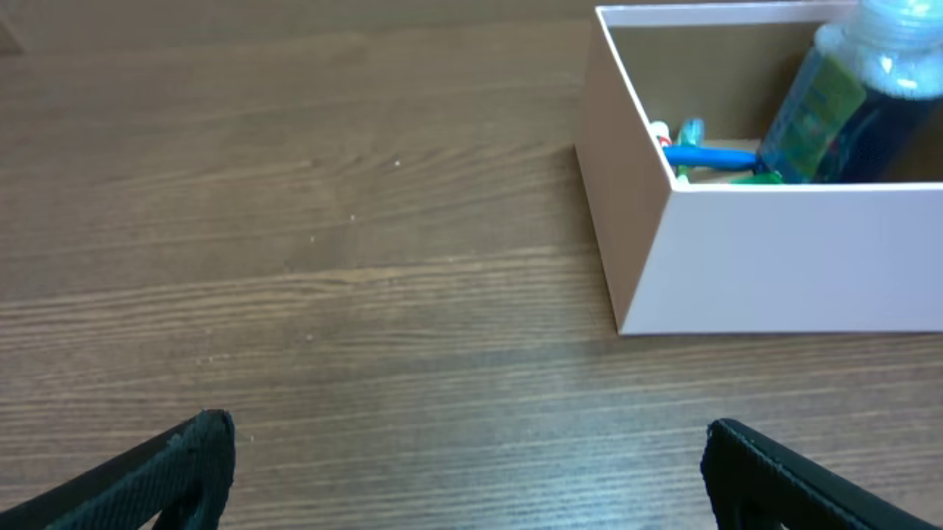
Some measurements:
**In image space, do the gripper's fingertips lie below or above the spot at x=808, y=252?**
Below

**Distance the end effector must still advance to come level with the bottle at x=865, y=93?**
200 mm

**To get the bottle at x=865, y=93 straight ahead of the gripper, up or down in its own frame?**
Up

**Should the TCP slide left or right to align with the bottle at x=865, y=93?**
Right

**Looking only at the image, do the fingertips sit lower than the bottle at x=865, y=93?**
Yes

